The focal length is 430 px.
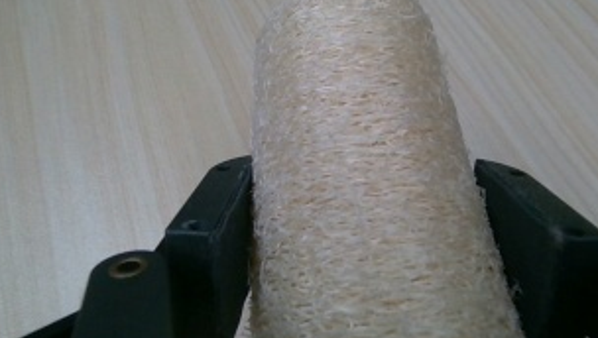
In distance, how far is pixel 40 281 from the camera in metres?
0.160

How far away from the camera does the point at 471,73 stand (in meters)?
0.191

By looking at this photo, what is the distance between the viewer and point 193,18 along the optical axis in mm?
216

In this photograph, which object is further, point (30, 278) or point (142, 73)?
point (142, 73)

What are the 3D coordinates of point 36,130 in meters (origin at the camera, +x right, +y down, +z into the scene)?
(-0.114, -0.017, 0.191)

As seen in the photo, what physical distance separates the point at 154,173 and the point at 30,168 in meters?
0.053

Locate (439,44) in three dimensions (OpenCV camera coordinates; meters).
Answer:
(0.068, -0.060, 0.199)

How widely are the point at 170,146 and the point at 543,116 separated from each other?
16.1 centimetres

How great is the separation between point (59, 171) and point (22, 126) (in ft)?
0.107

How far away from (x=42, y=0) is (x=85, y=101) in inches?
3.01

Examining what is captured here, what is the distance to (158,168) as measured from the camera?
7.02 inches

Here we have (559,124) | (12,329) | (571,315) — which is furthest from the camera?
(559,124)

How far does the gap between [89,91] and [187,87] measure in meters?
0.045

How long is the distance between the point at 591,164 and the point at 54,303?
0.212 meters

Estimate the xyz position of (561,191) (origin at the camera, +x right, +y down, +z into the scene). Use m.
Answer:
(0.104, 0.009, 0.162)

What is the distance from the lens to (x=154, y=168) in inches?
7.02

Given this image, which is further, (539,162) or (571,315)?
(539,162)

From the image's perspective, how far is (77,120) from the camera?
19.2cm

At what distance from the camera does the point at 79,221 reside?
17.0 centimetres

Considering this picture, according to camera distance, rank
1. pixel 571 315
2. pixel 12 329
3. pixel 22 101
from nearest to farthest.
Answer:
1. pixel 571 315
2. pixel 12 329
3. pixel 22 101

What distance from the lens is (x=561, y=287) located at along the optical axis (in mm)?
64

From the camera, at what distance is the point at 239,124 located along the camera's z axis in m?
0.185
